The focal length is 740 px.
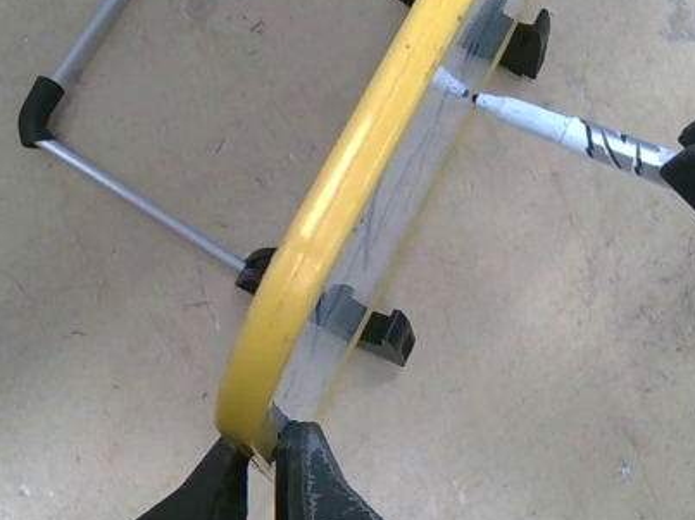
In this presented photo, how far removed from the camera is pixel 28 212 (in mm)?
271

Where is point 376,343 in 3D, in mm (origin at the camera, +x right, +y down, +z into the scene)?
(11, 33, 288)

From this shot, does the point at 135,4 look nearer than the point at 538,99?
Yes

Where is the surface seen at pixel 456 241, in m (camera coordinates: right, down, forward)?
(0.047, -0.007, 0.326)

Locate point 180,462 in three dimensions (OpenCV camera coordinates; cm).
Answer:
(-6.3, 7.6, 27.2)

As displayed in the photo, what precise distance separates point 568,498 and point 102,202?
0.232 meters

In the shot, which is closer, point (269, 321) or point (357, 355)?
point (269, 321)

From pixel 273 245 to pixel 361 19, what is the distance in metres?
0.110

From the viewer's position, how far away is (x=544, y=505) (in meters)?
0.316

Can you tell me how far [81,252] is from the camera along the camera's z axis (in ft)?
0.901

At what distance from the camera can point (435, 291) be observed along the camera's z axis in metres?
0.318

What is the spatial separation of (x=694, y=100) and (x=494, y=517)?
23.1cm

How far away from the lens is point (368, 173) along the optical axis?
0.354 ft

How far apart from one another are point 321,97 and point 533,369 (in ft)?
0.490

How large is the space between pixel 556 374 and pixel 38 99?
0.242m

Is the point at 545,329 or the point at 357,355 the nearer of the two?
the point at 357,355

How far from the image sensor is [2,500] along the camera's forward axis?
0.250 metres

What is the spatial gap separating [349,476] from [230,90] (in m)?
0.163

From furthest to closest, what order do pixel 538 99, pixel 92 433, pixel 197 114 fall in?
pixel 538 99, pixel 197 114, pixel 92 433

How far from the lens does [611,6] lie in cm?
37.8

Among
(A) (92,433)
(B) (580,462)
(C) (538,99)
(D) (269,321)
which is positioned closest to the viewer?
(D) (269,321)

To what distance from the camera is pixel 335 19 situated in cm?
32.7

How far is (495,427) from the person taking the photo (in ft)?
1.036
